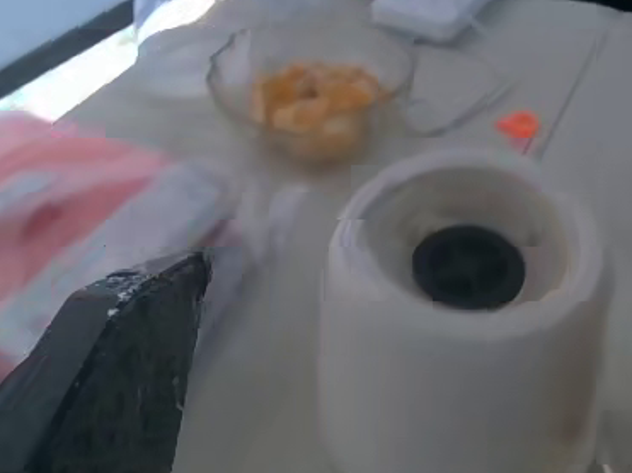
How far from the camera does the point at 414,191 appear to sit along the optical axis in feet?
0.89

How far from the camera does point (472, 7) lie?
635mm

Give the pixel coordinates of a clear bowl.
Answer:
(316, 94)

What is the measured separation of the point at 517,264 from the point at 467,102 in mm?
323

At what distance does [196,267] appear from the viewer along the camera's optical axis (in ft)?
0.33

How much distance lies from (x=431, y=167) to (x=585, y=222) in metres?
0.07

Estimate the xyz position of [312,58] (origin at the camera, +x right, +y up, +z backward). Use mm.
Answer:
(-3, 150, -564)

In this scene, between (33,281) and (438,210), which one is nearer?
(438,210)

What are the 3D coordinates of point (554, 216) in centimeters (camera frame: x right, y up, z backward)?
(9.6, 0.8, -26.4)

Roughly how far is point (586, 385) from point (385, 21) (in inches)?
18.85

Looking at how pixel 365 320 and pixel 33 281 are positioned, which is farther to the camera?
pixel 33 281

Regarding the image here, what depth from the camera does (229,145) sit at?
1.765 feet

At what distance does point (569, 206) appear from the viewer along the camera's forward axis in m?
0.26

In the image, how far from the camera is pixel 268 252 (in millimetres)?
453

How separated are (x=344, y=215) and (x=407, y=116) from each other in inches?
12.08

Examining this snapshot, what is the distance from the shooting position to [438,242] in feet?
0.89

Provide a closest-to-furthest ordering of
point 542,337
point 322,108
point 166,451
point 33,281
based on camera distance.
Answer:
point 166,451 < point 542,337 < point 33,281 < point 322,108

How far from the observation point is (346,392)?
0.28 m
